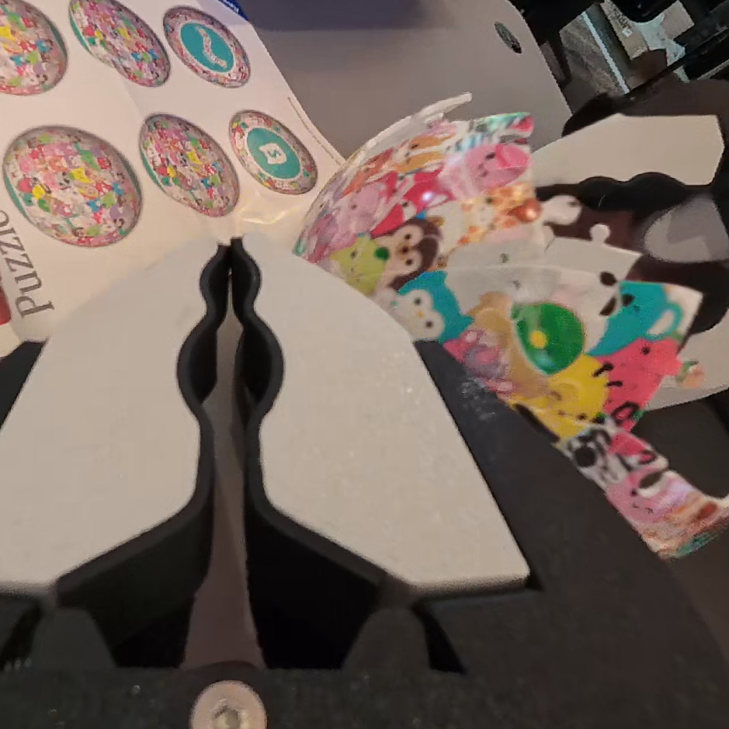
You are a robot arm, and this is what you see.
camera depth of the folded instruction sheet at (16, 123) - 0.173 meters.
the surface at (256, 630) to the folded instruction sheet at (16, 123) straight line - 0.166 meters.
greater camera distance (the surface at (367, 382), the surface at (79, 265)) - The surface at (79, 265).
additional distance the surface at (400, 246) beyond the surface at (119, 317) - 0.036 meters.
closest between the surface at (159, 215) and the surface at (508, 490) - The surface at (508, 490).
